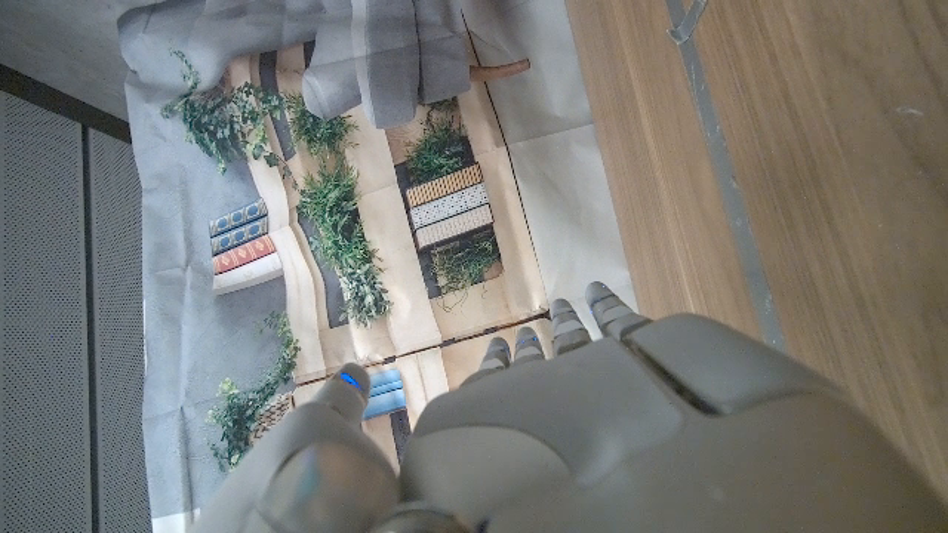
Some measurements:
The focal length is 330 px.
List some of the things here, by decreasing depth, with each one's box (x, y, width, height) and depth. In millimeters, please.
1. gray cloth: [118, 0, 352, 127]; 575 mm
2. printed fabric backdrop: [118, 0, 516, 532]; 529 mm

